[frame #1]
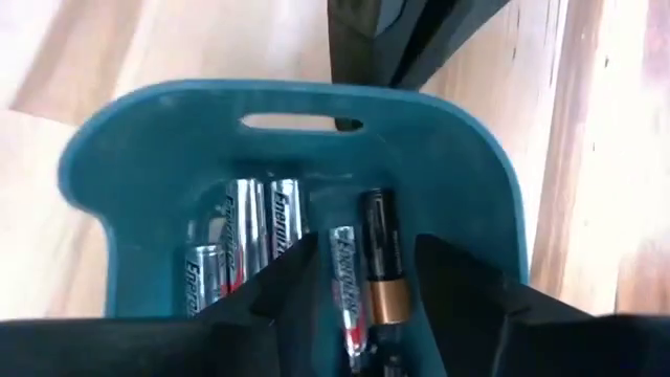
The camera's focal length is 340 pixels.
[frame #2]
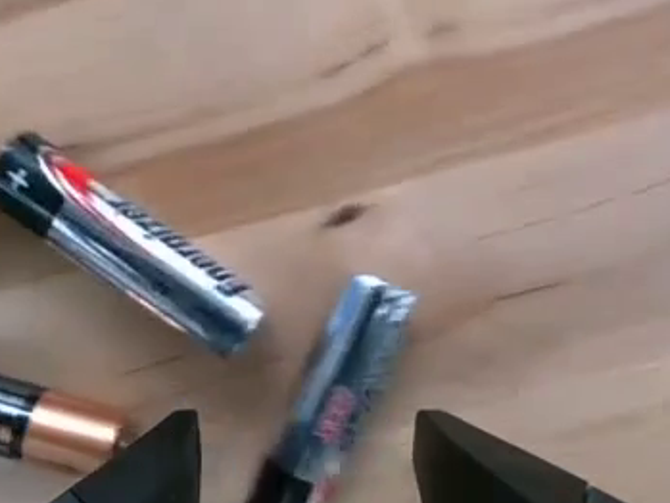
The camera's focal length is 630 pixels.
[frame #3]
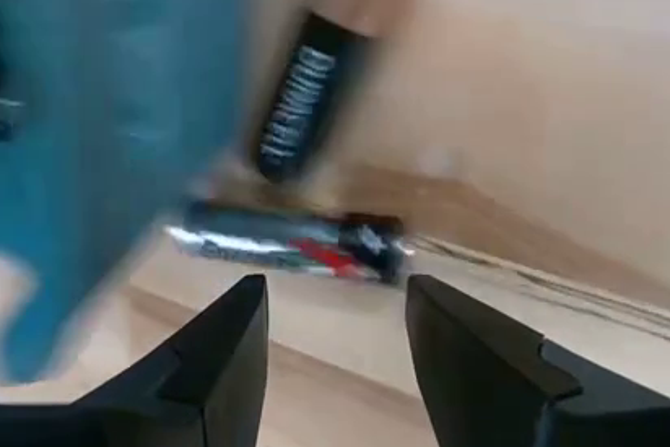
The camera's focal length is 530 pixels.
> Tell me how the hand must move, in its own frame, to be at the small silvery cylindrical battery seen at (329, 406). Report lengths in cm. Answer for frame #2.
0.4 cm to the right / 0.2 cm up / 0.8 cm forward
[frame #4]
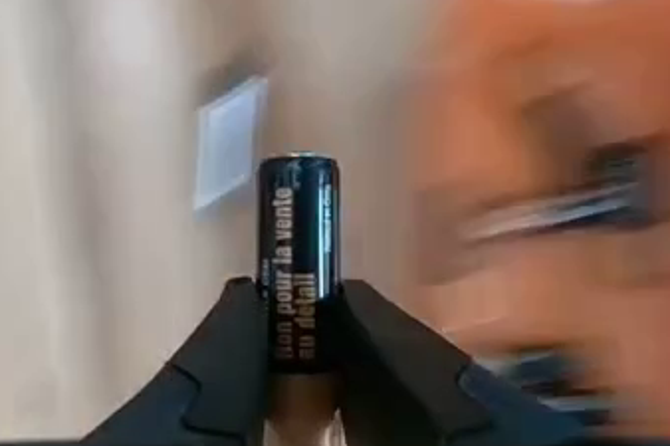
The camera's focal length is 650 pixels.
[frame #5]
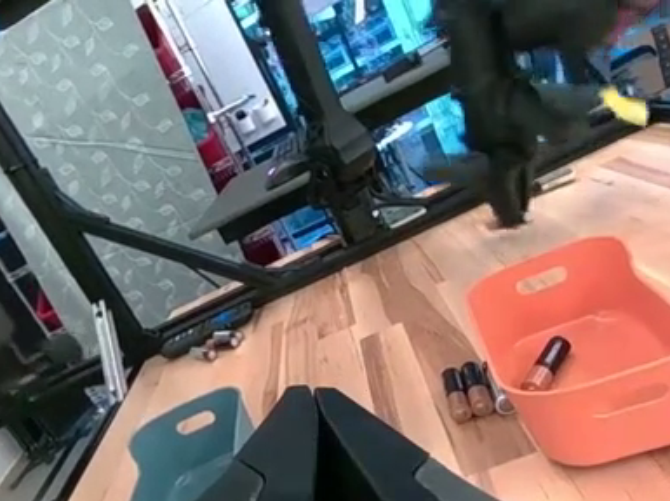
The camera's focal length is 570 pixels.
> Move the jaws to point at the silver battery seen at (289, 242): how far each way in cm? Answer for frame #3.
1.1 cm to the left / 0.8 cm up
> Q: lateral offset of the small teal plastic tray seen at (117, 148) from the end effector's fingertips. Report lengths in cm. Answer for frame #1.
6.2 cm to the left
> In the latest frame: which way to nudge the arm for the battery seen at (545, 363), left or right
right
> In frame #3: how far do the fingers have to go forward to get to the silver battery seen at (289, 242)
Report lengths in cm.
0.9 cm
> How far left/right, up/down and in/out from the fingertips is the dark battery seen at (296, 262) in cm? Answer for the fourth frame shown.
0.2 cm to the left / 1.3 cm up / 0.8 cm back
